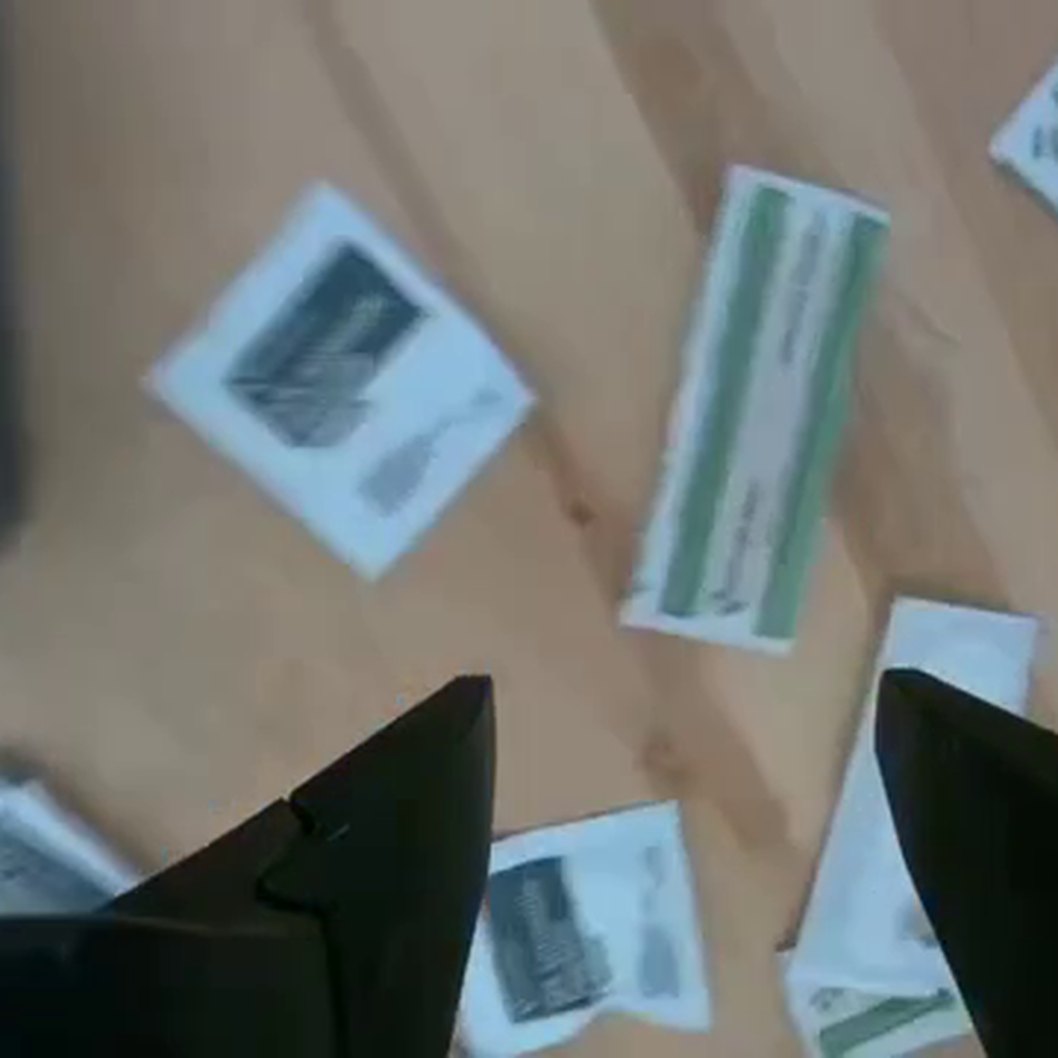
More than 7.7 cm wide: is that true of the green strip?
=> No
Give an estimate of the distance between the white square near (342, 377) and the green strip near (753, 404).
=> 8.0 cm
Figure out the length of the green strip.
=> 9.1 cm
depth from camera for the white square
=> 18.1 cm
